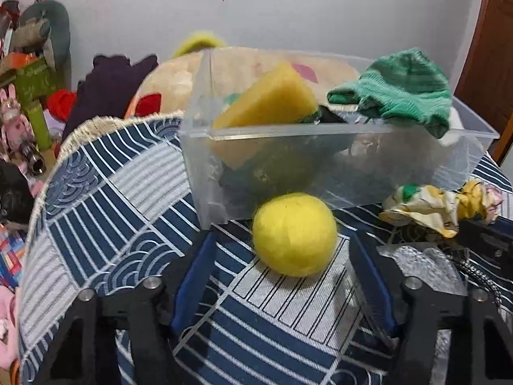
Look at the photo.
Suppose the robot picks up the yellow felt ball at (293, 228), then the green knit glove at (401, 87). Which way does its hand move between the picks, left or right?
right
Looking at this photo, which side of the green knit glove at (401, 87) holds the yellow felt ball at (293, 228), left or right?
left
